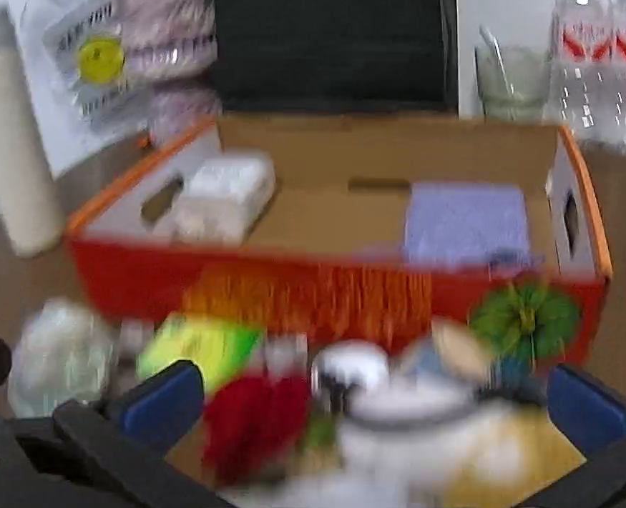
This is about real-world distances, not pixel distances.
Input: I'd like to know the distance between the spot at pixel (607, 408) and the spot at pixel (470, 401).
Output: 120mm.
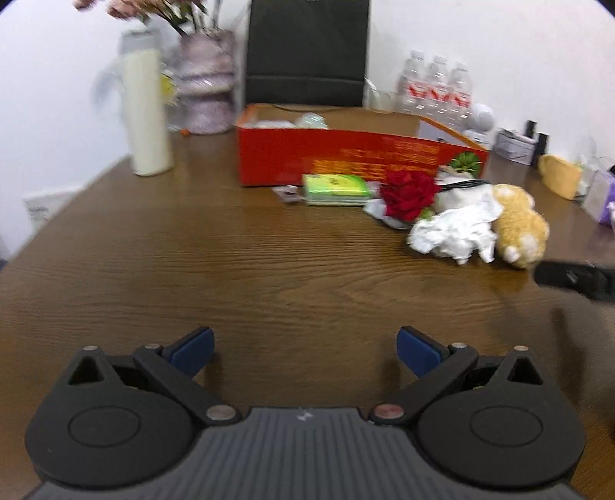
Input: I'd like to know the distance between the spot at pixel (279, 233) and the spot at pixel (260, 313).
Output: 94mm.
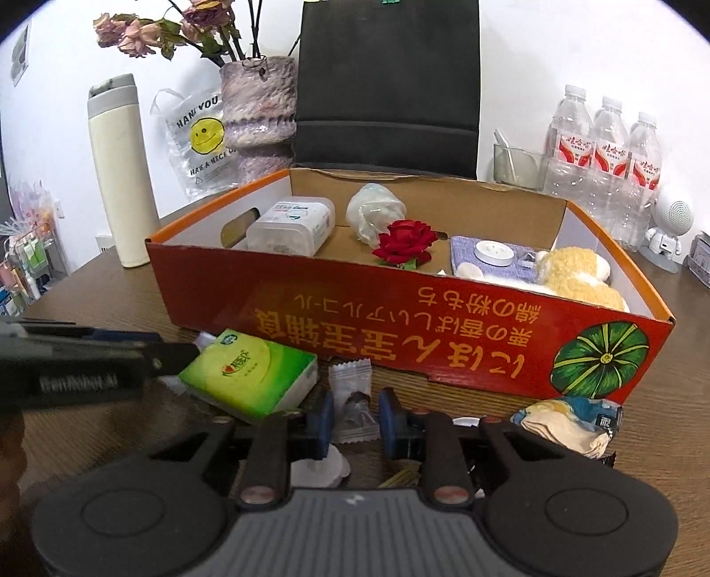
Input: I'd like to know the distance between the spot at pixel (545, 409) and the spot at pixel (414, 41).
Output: 426mm.
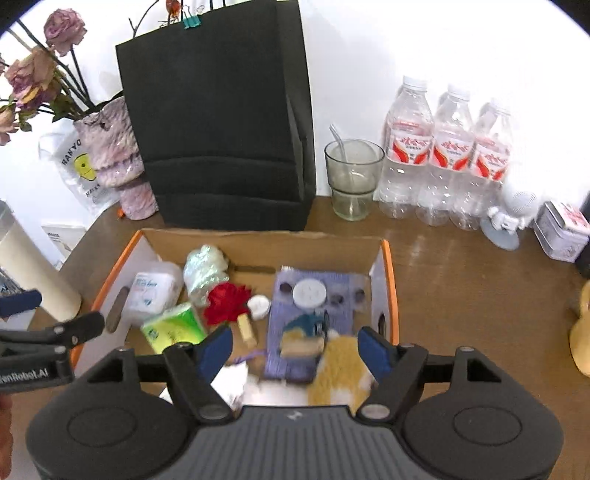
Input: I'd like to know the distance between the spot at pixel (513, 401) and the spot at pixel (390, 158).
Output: 362mm.
